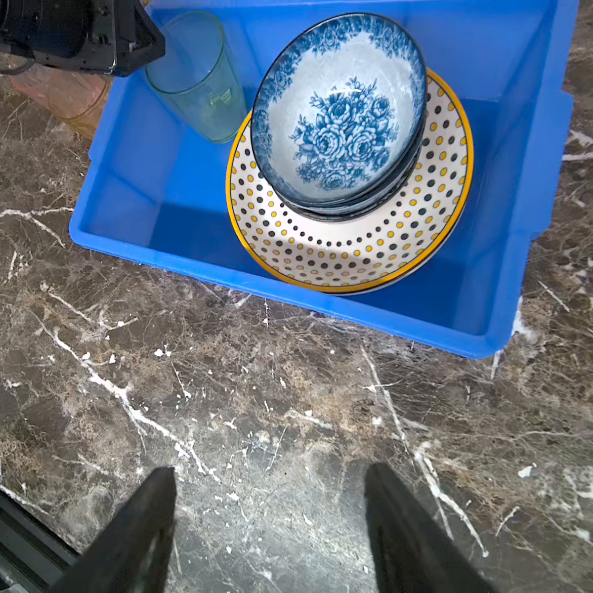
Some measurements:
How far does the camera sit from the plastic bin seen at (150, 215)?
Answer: About 388 millimetres
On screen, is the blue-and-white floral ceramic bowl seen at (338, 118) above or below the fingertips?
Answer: Above
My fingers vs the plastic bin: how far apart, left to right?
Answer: 137 millimetres to the left
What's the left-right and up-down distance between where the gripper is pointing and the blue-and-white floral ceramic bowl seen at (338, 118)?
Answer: 57 millimetres to the right, then 85 millimetres up
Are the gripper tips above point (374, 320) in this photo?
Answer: No
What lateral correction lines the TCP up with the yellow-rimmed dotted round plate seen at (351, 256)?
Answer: 74 millimetres to the right
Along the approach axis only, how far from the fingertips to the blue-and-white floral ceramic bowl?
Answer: About 231 millimetres
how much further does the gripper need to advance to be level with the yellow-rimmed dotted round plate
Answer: About 211 millimetres
